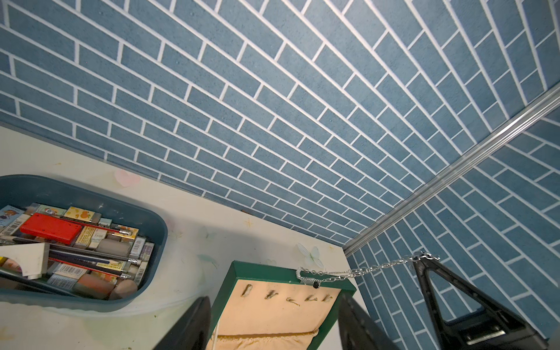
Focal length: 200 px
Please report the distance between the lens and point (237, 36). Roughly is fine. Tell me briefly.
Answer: Along the camera's viewing axis, point (237, 36) is 35cm out.
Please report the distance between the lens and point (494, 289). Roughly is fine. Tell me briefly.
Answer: Along the camera's viewing axis, point (494, 289) is 48cm out.
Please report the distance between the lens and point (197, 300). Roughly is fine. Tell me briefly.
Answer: Along the camera's viewing axis, point (197, 300) is 9cm out.
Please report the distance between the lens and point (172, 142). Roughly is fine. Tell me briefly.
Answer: Along the camera's viewing axis, point (172, 142) is 46cm out.
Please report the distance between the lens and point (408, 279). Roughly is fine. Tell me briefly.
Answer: Along the camera's viewing axis, point (408, 279) is 63cm out.
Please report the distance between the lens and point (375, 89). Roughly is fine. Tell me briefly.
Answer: Along the camera's viewing axis, point (375, 89) is 44cm out.
